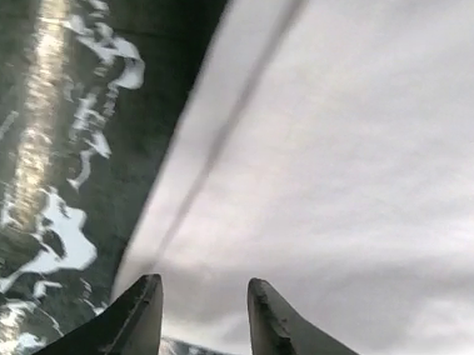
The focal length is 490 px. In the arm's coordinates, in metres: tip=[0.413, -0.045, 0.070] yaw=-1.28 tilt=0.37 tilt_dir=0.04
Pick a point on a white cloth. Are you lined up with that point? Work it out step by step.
White cloth: at (407, 166)
Going straight down, the gripper lands at: (192, 205)
Offset right in the image ~ 0.086 m
Offset up in the image ~ 0.017 m
Image right, in the arm's axes = (cos(yaw), sin(yaw)) = (cos(-1.28), sin(-1.28)) = (0.287, -0.958)
Image up, in the arm's axes = (-sin(yaw), cos(yaw)) = (0.958, 0.287)
Move = offset right * image right + offset up * image up = 0.086 * (0.287, -0.958) + 0.017 * (0.958, 0.287) = (0.041, -0.078) m
New position = tip + move = (0.413, -0.045) + (0.041, -0.078) = (0.454, -0.123) m
Length of the move = sqrt(0.041**2 + (-0.078)**2) = 0.088 m
Lined up (within 0.02 m)? 0.088 >= 0.02, so no
